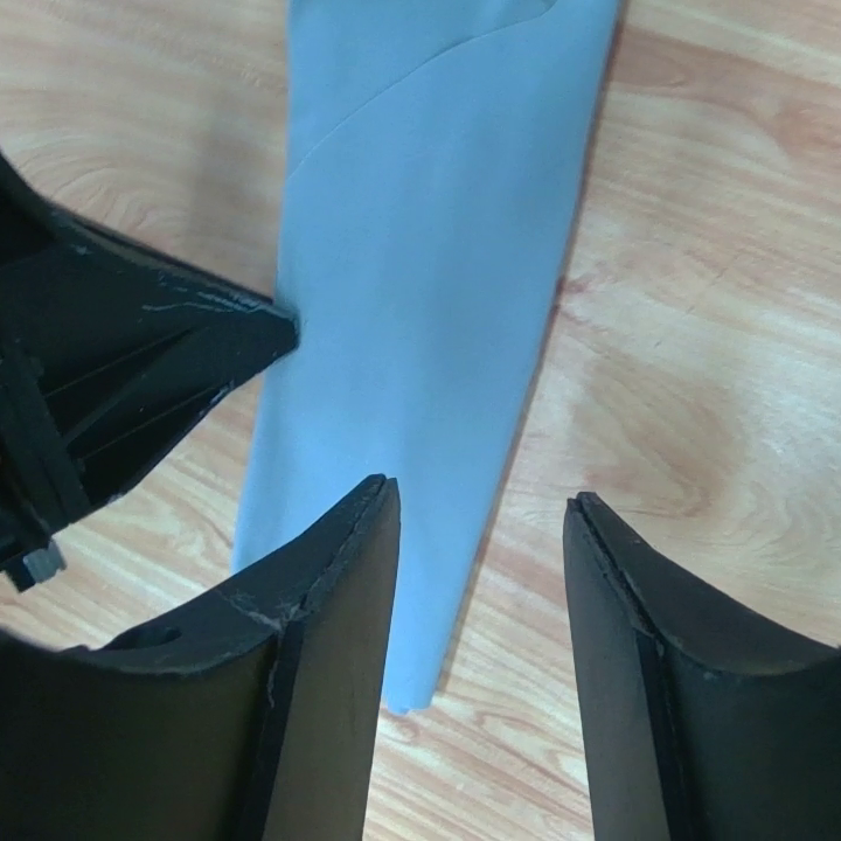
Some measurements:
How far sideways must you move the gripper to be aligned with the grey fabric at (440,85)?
left by 1.1 centimeters
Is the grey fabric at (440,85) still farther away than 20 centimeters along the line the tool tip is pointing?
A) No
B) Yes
A
